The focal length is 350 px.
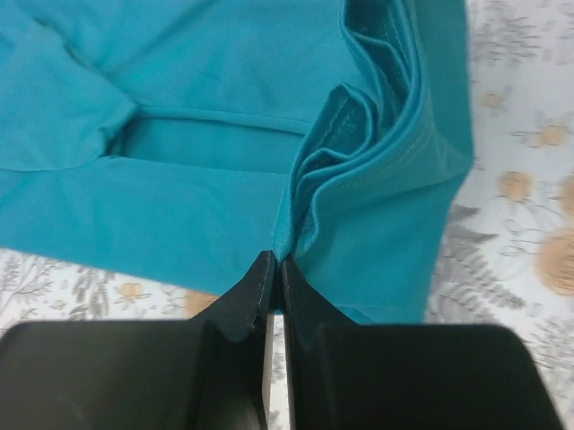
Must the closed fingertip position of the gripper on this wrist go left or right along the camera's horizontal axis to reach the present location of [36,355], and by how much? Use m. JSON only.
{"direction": "left", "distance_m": 0.021}

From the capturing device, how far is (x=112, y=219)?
277 mm

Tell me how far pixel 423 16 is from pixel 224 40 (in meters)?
0.16

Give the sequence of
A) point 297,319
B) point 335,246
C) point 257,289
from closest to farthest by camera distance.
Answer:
point 297,319 < point 257,289 < point 335,246

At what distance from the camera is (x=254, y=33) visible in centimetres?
26.1

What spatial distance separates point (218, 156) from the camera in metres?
0.26

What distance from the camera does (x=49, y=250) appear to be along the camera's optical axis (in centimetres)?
29.0

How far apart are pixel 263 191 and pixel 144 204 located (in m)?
0.10

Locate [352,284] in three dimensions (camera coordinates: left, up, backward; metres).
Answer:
(-0.034, -0.030, -0.162)

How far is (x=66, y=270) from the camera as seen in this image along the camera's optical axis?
291 millimetres

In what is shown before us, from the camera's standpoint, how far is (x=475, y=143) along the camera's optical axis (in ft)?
0.75

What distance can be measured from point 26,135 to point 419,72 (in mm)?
310

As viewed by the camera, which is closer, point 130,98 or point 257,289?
point 257,289

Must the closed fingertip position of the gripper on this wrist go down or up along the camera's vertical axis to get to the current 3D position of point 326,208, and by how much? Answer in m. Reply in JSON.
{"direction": "up", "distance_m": 0.022}

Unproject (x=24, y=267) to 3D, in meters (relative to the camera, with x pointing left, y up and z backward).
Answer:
(0.222, -0.043, -0.302)

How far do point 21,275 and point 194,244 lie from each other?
16.9 centimetres

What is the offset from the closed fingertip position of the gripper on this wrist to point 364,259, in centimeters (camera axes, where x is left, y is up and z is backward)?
(-4.0, -0.1, -1.2)

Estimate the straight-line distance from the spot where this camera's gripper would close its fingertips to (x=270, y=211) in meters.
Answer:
0.10

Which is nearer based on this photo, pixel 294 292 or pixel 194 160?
pixel 294 292

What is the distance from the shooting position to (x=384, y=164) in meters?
0.15

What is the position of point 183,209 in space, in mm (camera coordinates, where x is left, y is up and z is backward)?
(72, 7, -263)

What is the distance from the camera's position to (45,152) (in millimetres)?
290

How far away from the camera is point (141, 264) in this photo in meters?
0.27

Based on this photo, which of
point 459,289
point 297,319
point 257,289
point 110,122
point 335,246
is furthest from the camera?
point 110,122

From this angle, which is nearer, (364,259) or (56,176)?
(364,259)

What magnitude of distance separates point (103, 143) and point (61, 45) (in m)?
0.10

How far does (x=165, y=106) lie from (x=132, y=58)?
0.05m
